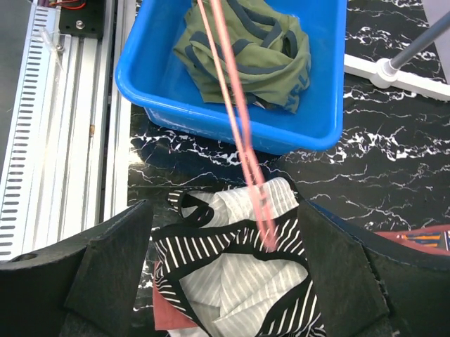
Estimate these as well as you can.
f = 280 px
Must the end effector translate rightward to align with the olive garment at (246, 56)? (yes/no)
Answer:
Yes.
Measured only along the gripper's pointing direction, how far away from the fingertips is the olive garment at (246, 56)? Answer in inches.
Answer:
13.3 inches.
